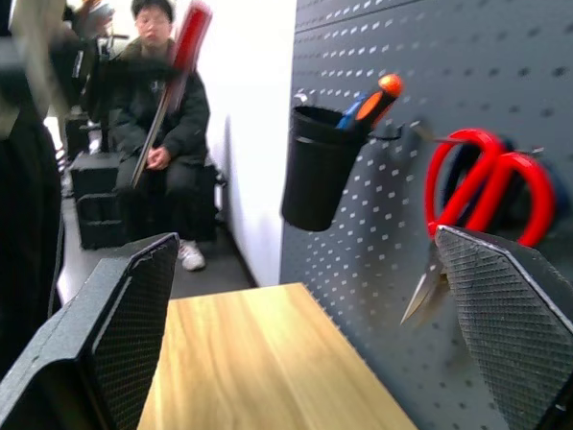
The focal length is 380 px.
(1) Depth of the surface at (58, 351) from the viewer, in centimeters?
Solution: 5.6 centimeters
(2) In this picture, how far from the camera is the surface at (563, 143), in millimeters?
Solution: 233 millimeters
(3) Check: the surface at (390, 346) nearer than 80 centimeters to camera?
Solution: Yes
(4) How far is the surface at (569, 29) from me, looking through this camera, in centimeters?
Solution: 22.7 centimeters
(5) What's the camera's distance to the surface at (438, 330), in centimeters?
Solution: 35.0 centimeters
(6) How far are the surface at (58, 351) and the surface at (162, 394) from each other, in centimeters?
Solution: 39.1 centimeters
